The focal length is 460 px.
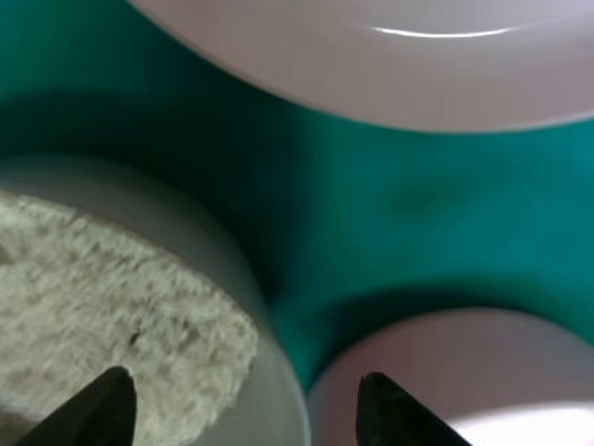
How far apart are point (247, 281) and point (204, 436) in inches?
2.25

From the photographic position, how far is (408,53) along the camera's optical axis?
0.10 m

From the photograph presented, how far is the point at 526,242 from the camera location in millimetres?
134

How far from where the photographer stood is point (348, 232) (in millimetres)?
129

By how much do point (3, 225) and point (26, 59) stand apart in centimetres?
4.2

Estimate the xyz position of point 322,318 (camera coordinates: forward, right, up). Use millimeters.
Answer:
(141, 7, -29)

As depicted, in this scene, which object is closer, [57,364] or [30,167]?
[30,167]

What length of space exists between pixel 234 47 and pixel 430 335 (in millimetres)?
90

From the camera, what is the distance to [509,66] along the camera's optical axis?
9.9 centimetres

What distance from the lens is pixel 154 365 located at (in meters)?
0.13

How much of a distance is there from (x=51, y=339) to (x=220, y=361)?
48 mm

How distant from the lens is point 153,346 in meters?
0.13

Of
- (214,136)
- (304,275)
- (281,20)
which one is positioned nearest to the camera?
(281,20)

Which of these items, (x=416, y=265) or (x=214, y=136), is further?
(x=416, y=265)

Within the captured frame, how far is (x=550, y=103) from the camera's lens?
0.10 m

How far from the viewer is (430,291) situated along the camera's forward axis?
0.14 metres

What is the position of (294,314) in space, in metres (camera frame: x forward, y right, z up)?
(0.140, -0.001, -0.027)

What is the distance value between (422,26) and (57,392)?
138mm

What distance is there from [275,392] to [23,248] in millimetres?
78

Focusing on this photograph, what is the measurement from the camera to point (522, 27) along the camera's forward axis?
9.9 centimetres

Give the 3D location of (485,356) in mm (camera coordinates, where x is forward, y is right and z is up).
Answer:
(116, 45, -32)

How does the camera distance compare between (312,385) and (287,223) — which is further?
(312,385)

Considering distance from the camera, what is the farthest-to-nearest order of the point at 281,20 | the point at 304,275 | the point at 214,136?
the point at 304,275 → the point at 214,136 → the point at 281,20
